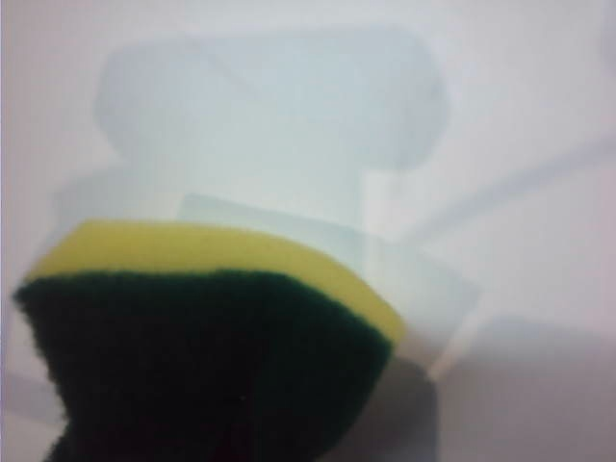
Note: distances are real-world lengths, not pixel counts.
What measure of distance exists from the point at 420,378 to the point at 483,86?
58 millimetres

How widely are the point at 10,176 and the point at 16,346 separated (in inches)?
2.00

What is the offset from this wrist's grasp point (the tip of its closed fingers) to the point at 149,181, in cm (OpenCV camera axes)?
(-3.2, -4.9, 1.3)

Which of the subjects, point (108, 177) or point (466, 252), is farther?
point (108, 177)

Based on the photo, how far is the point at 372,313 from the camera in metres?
0.09

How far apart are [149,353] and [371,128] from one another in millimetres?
61

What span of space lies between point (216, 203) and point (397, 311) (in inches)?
1.88

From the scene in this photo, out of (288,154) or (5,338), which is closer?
(288,154)

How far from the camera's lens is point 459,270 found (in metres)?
0.09

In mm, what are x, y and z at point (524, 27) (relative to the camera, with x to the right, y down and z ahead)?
(37, -35, 77)

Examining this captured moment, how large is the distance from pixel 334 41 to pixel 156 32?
0.04 m

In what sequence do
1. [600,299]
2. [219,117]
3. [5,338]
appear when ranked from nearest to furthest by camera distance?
[600,299], [219,117], [5,338]

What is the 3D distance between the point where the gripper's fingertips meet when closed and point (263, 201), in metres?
0.04

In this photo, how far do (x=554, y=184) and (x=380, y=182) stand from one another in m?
0.03

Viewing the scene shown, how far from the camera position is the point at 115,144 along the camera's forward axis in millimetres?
111

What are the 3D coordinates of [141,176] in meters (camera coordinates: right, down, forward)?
(-0.043, -0.013, 0.109)

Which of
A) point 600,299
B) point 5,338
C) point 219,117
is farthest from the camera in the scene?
point 5,338

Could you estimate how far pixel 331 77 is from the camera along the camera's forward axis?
90 millimetres

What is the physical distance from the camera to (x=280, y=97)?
9.4 centimetres

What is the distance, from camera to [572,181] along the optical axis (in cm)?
7.7

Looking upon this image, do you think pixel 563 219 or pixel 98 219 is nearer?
pixel 563 219

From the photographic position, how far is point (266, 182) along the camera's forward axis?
97 mm

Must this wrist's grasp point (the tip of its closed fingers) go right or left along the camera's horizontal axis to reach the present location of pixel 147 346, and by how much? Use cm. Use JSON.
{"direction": "left", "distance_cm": 2.2}

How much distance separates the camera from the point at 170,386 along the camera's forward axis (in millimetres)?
79

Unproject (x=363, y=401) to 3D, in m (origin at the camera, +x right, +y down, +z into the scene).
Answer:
(0.010, 0.035, 0.090)

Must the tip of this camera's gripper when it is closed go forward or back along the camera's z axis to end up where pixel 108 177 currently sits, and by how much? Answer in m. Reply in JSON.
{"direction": "forward", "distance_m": 0.017}

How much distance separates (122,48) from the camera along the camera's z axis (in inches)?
4.24
